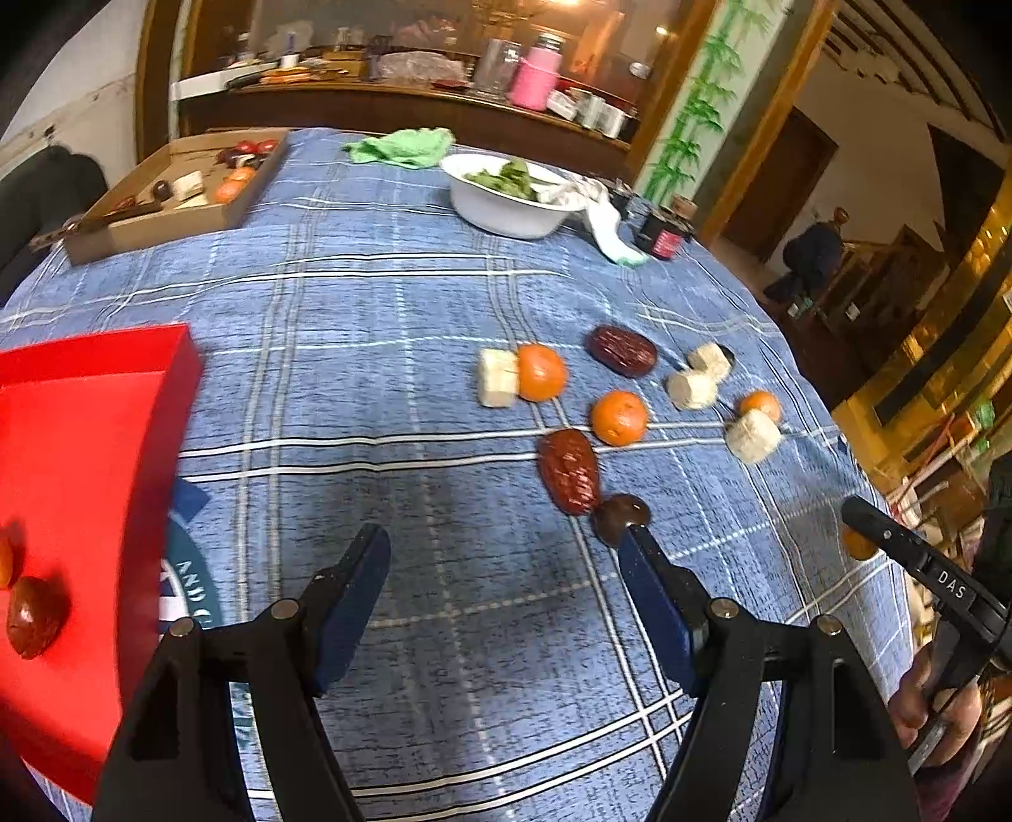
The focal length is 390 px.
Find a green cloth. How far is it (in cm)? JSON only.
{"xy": [401, 147], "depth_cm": 41.1}
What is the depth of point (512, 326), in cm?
26.3
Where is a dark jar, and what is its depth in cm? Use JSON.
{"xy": [660, 233], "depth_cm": 42.2}
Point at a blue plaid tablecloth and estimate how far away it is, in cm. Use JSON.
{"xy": [379, 380], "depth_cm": 20.3}
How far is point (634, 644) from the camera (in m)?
0.152
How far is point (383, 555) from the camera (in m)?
0.100
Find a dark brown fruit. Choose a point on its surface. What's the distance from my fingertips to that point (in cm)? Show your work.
Where the fingertips would meet: at (504, 527), depth ≈ 13.1 cm
Dark brown fruit: at (621, 516), depth ≈ 17.5 cm
Forward = object depth - fingertip depth = 17.5 - 13.1 = 4.4 cm
Right of the fingertips ≈ 5.5 cm
Down from the fingertips ≈ 0.8 cm
Distance = √(forward² + right² + down²) = √(4.4² + 5.5² + 0.8²) = 7.1 cm
